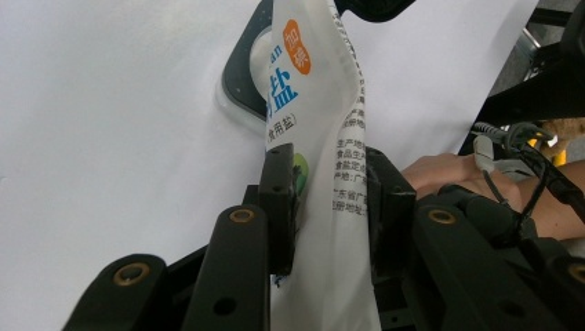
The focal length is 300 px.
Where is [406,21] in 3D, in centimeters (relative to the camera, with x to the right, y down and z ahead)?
(11.9, -14.8, 30.6)

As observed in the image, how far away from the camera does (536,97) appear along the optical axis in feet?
1.288

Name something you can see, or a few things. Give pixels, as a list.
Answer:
- salt bag (324, 138)

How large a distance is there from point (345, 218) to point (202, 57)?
211mm

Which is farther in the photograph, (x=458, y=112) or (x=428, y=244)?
(x=458, y=112)

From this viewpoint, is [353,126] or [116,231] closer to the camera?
[353,126]

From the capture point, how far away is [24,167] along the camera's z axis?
0.209 metres

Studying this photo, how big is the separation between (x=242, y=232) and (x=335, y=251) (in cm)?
2.7

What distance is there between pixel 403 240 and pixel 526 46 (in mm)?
1479

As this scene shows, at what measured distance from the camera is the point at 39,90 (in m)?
0.209

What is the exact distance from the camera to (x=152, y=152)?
23.5 cm

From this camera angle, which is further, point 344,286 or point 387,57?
point 387,57

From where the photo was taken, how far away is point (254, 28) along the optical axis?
176 millimetres

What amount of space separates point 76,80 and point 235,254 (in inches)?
8.93

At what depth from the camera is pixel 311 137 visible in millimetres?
106

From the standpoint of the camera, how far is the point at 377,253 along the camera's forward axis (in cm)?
8.3

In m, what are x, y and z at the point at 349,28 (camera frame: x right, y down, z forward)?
(0.056, -0.131, 0.285)

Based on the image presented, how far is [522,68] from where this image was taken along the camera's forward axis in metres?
1.148
